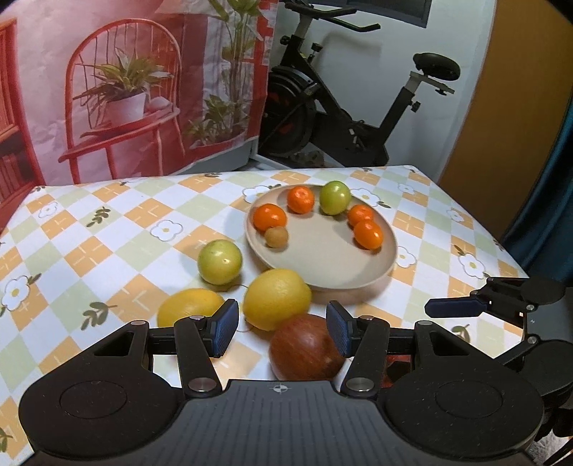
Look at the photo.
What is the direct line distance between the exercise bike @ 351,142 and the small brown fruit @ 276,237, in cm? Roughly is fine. around 106 centimetres
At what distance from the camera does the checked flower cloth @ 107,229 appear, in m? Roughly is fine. around 0.32 metres
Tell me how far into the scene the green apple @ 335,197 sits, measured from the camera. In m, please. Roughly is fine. around 0.37 metres
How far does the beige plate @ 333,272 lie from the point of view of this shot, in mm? around 312 millimetres
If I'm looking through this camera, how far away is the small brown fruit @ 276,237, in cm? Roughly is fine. around 32 centimetres
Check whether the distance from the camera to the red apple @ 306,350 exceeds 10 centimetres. yes
